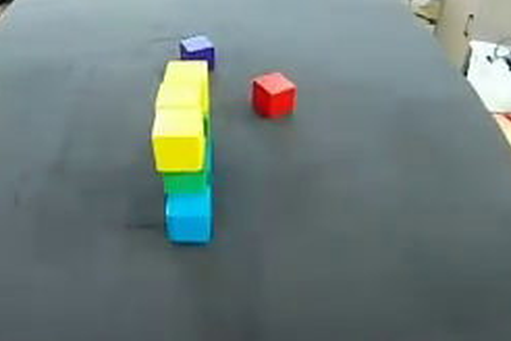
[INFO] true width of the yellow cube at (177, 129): 0.033 m
